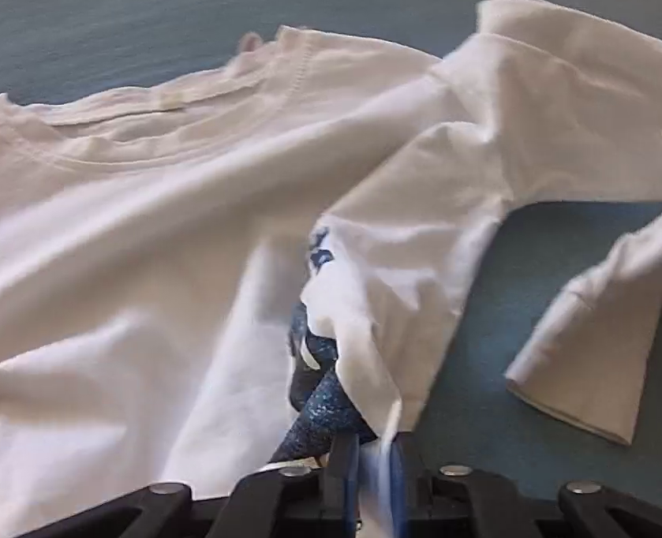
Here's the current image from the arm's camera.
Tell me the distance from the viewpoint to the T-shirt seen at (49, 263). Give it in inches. Maybe 10.0 inches.
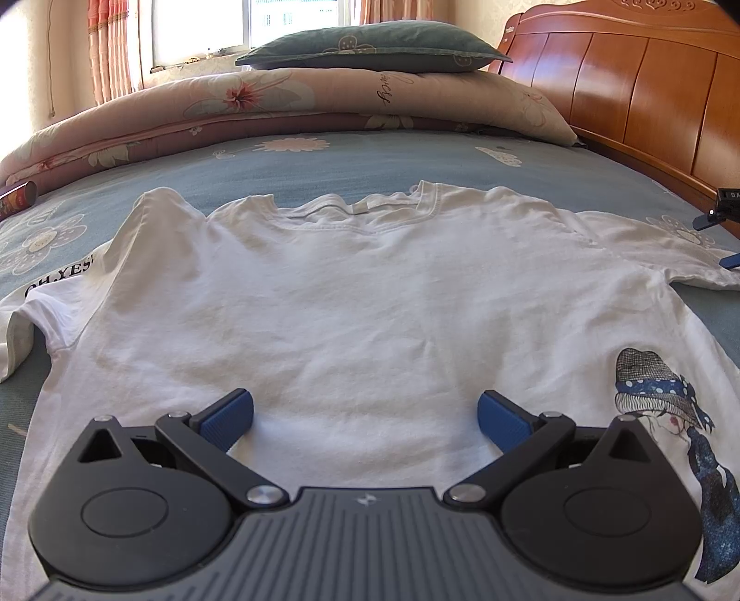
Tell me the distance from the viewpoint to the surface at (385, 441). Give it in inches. Maybe 5.2 inches.
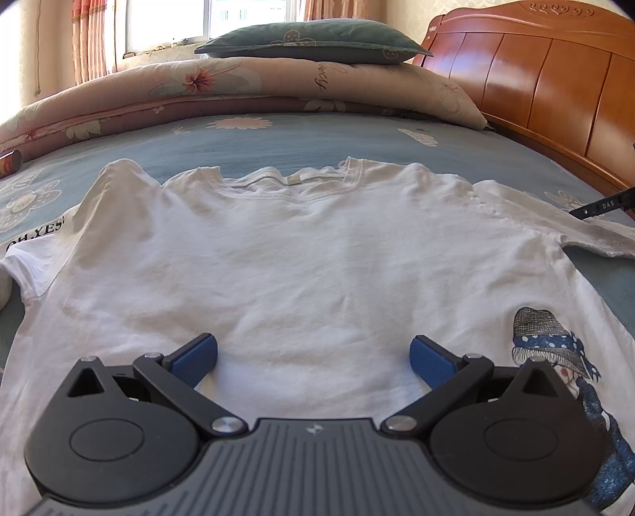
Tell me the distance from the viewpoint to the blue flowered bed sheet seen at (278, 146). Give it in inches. Maybe 17.1 inches.
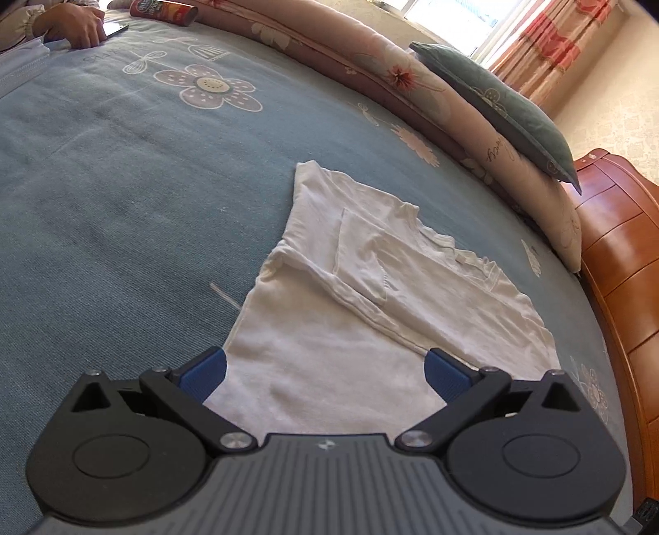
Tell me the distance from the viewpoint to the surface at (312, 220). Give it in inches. Maybe 10.5 inches.
